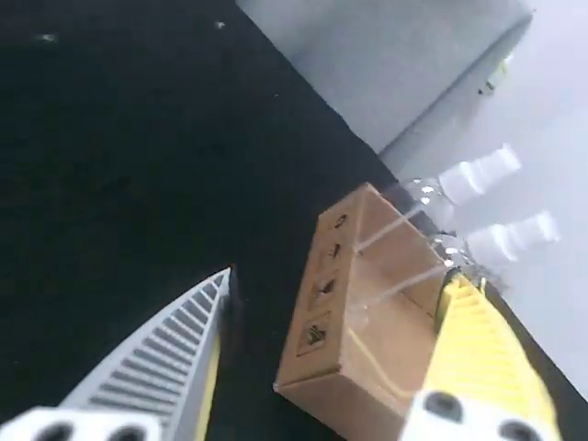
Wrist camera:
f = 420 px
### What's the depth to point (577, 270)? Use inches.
Around 41.8 in.

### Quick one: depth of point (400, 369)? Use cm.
Around 32.5 cm.

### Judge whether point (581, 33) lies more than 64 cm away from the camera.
Yes.

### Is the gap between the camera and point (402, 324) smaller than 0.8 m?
Yes.

